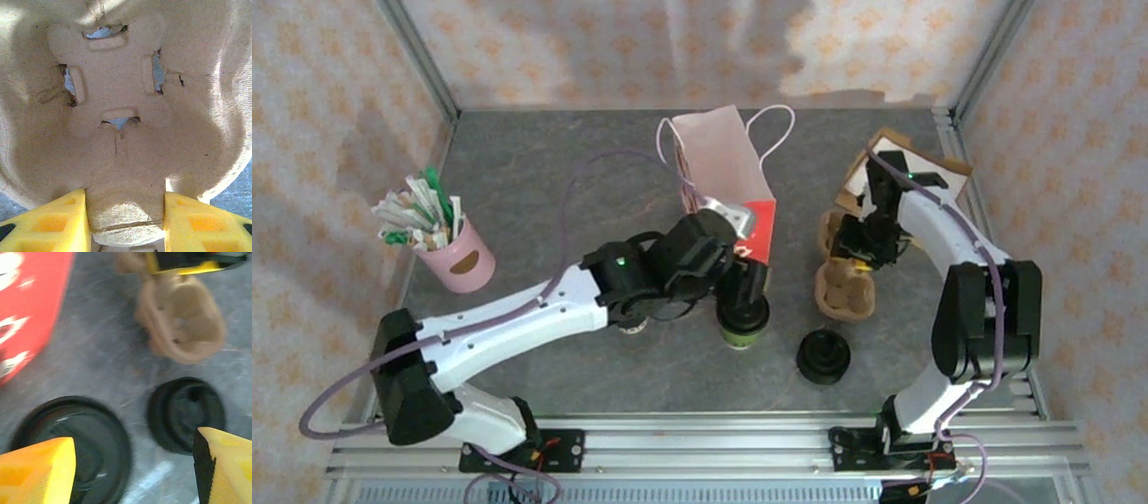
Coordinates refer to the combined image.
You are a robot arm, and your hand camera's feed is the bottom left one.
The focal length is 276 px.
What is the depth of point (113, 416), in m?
0.208
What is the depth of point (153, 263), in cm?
27.7
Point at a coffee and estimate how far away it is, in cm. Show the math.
Pixel: (186, 414)
Endpoints: (152, 436), (214, 390)
Span in the image = √((214 − 152)² + (436 − 390)²) = 77 px
Real span ≈ 9.2 cm
Distance = focal length × real span ÷ span in the image = 276 × 9.2 ÷ 77 = 33.0 cm
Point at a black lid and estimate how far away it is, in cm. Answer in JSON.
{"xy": [98, 445], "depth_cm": 18.7}
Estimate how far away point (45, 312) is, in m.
0.212
